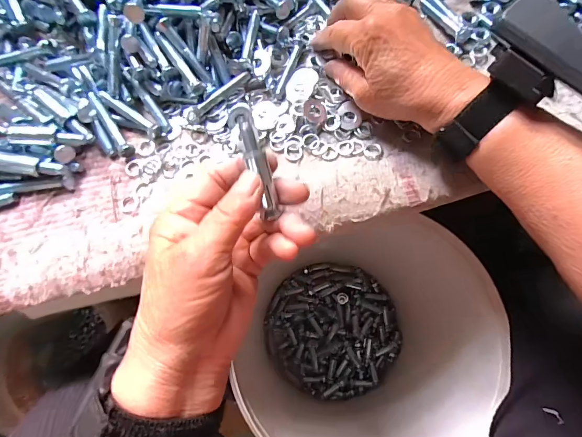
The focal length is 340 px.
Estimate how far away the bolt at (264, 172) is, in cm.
19.0
